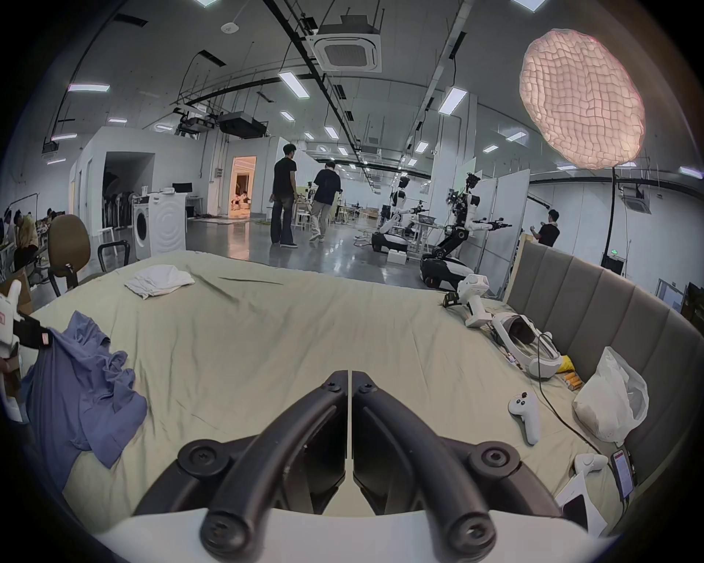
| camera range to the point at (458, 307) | 2.7 feet |
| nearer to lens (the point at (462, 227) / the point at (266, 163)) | the point at (462, 227) |
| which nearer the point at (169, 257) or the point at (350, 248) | the point at (169, 257) |
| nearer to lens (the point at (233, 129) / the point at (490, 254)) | the point at (490, 254) |
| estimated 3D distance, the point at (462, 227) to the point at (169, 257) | 9.3 feet |
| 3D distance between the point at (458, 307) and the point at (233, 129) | 25.3 feet |
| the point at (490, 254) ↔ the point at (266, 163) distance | 22.7 feet |
